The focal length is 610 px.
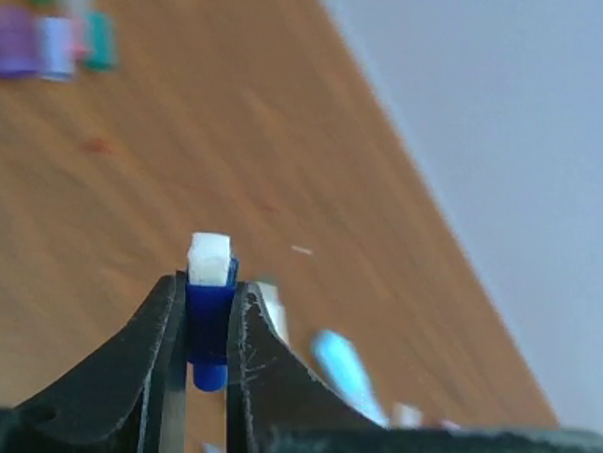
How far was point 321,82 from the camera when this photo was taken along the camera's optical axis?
0.508 metres

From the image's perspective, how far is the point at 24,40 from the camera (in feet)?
0.910

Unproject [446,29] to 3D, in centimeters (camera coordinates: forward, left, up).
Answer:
(51.8, -12.1, 16.6)

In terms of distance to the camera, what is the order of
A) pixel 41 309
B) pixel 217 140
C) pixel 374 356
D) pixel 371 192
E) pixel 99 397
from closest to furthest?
pixel 99 397, pixel 41 309, pixel 217 140, pixel 374 356, pixel 371 192

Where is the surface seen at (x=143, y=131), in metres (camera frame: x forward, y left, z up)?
(0.345, 0.091, 0.055)

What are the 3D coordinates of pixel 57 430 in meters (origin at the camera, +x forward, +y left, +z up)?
(0.067, 0.027, -0.023)

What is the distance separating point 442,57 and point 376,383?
27.9 centimetres

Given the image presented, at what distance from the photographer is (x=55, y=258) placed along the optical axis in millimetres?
287

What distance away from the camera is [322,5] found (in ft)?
1.754

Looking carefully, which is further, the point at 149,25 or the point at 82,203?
the point at 149,25

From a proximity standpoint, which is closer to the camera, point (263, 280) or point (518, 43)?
point (263, 280)

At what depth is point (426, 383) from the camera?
0.550 m

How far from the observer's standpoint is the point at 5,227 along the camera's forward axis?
26.9cm

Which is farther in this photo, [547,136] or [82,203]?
[547,136]

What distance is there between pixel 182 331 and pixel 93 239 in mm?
191

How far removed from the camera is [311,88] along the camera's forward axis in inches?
19.51

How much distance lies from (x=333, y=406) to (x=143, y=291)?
0.260 m

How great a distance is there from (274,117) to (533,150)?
0.838 feet

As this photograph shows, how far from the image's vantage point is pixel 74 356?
0.287 meters

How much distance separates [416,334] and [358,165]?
0.157 meters

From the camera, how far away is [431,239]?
61.4 cm

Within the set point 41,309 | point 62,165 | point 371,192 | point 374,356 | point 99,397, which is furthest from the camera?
point 371,192

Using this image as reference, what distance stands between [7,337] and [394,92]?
16.49 inches
